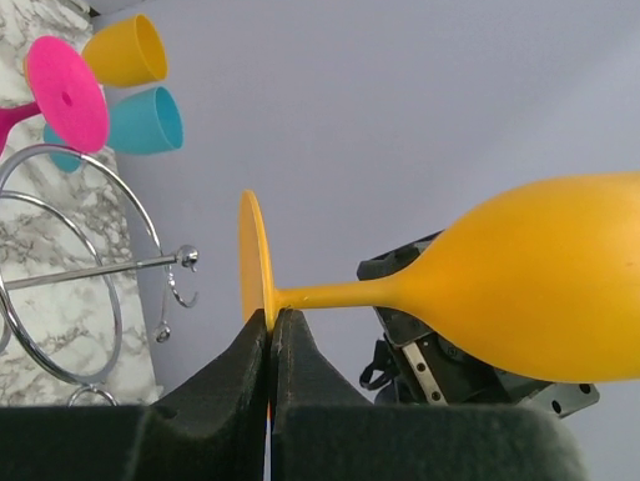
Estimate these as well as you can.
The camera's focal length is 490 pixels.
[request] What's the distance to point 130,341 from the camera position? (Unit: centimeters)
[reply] 74.1
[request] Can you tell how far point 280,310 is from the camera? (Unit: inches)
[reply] 5.5
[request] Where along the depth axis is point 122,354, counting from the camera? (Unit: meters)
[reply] 0.715
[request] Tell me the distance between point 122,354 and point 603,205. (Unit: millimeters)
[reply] 707
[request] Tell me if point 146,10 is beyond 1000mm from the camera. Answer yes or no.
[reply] no
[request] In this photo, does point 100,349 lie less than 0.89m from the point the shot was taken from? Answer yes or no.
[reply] yes
